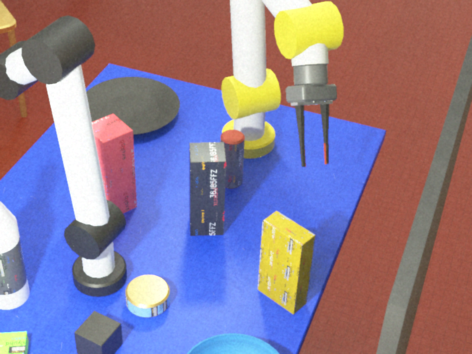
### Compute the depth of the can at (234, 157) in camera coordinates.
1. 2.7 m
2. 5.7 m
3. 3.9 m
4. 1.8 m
4.

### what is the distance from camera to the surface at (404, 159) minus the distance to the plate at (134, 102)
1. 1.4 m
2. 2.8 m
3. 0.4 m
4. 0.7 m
1.

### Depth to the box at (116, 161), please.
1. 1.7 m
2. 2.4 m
1.

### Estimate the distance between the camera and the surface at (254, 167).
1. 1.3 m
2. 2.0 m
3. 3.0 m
2.

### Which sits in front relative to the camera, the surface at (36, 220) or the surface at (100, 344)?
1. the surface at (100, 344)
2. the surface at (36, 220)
1.

